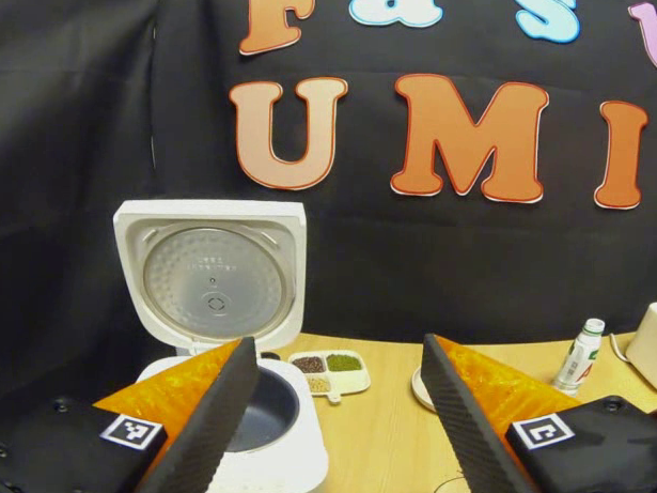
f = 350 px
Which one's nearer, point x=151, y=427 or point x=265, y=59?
point x=151, y=427
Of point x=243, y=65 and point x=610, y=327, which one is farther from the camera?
point x=243, y=65
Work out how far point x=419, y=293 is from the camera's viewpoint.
815 millimetres
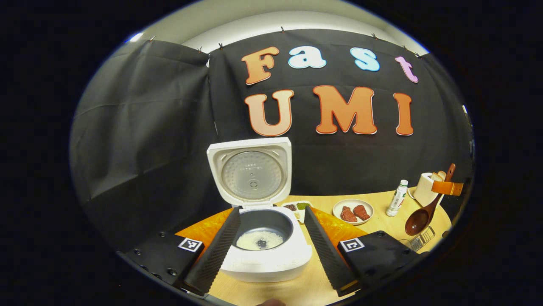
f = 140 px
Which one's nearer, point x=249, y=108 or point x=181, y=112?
point x=181, y=112
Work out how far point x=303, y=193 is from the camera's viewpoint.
854 millimetres
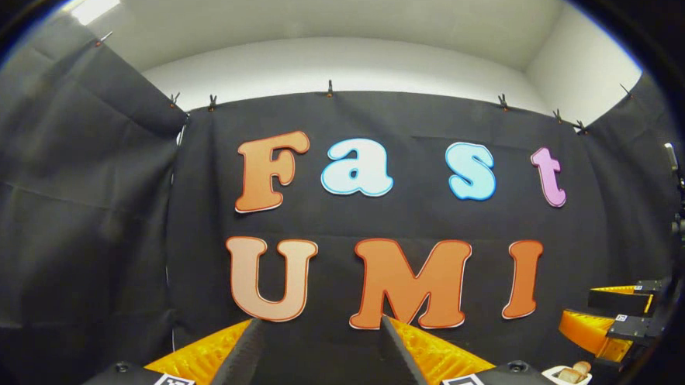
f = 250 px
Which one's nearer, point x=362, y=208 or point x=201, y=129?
point x=362, y=208
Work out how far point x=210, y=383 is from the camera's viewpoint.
58 millimetres
